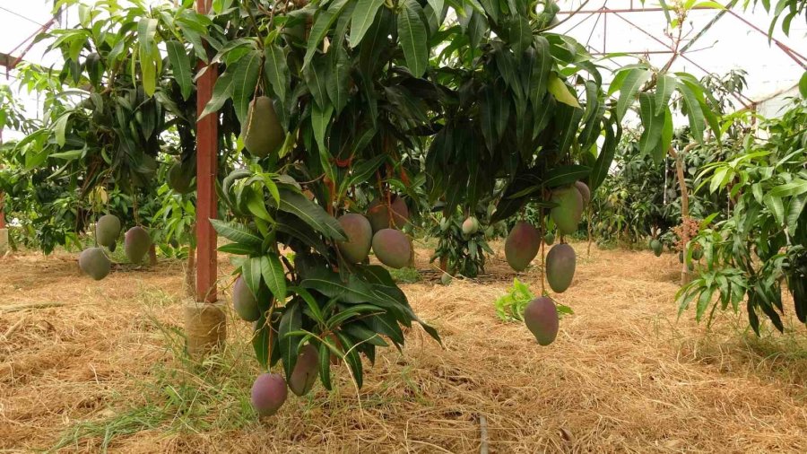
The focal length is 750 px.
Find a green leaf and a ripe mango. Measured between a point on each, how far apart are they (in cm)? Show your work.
Green leaf: pixel (339, 286), depth ≈ 143.5 cm
Ripe mango: pixel (263, 128), depth ≈ 143.2 cm
Gap in the image plane ≈ 33.4 cm
Depth gap = 143.5 − 143.2 = 0.3 cm
Straight-line distance = √(gap in the image plane² + depth gap²) = √(33.4² + 0.3²) = 33.4 cm
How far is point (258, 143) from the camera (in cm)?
144.2
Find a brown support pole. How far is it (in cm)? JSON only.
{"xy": [205, 189], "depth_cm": 189.8}
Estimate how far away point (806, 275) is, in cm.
234.7
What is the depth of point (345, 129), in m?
1.501
